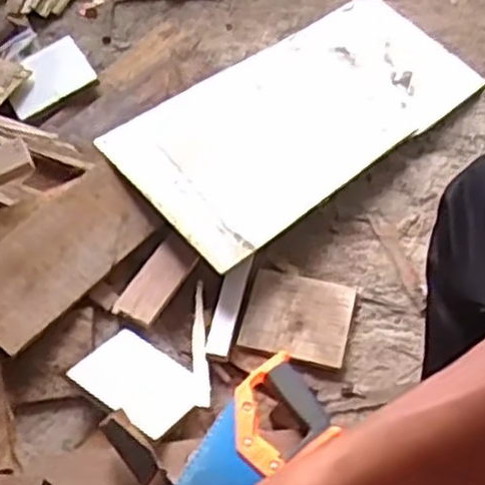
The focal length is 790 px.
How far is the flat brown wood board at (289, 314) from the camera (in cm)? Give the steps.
Endpoints: (246, 306), (350, 331)
Real size ≈ 13.6 cm
Size in pixels = √((350 − 246)² + (331 − 306)²) = 107 px
Depth = focal length × real size ÷ size in pixels = 790 × 13.6 ÷ 107 = 100.4 cm
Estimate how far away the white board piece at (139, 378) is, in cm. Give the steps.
Endpoints: (94, 350), (186, 415)
Real size ≈ 13.1 cm
Size in pixels = √((186 − 94)² + (415 − 350)²) = 113 px
Depth = focal length × real size ÷ size in pixels = 790 × 13.1 ÷ 113 = 91.6 cm
